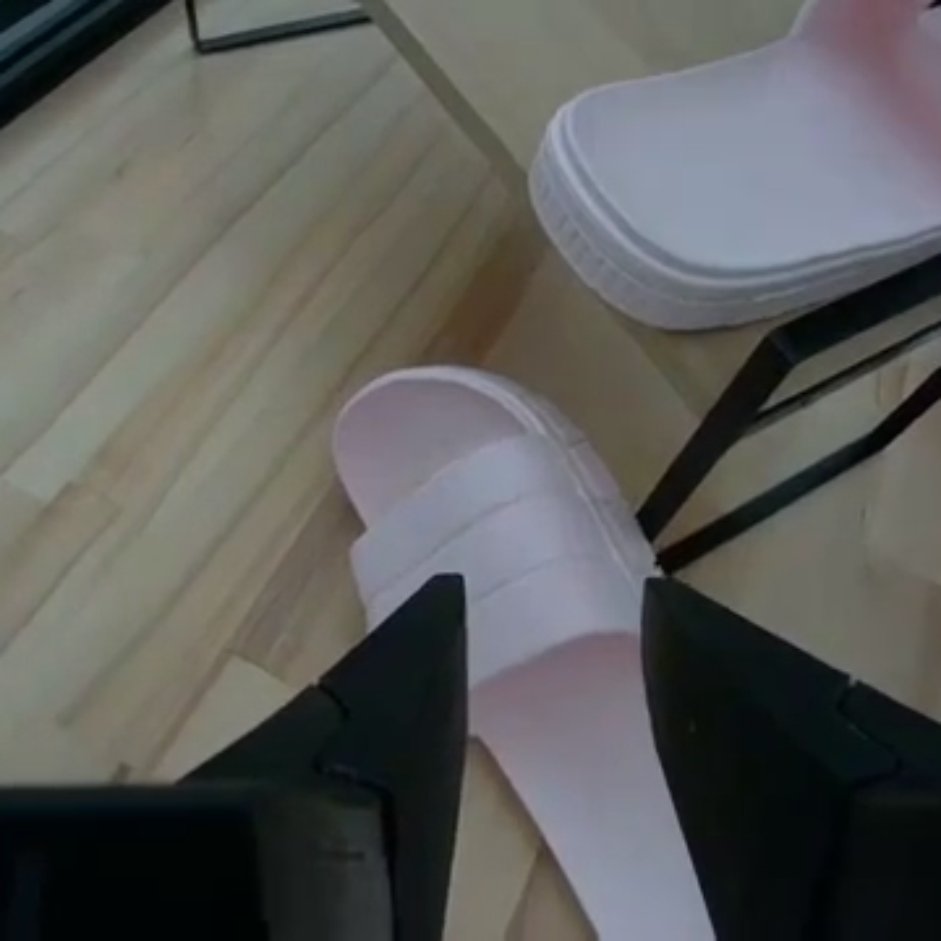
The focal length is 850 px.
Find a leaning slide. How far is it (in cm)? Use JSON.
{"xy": [487, 511], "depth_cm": 27.2}
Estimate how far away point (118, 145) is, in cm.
45.0
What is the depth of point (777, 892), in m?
0.070
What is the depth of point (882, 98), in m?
0.277
